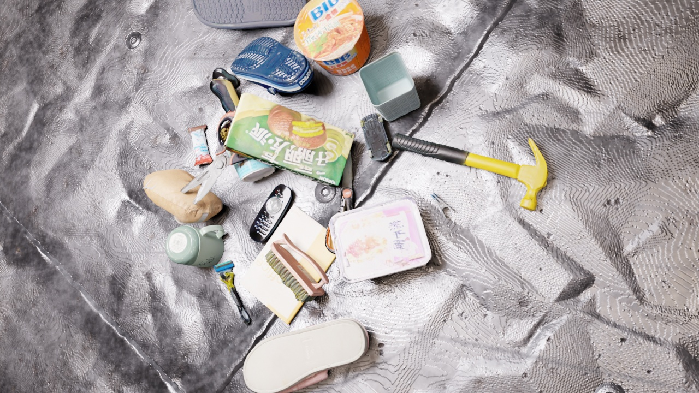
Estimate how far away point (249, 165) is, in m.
1.025
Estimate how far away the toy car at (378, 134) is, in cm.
103.0
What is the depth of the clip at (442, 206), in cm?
96.7
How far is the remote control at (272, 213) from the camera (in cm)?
107.6
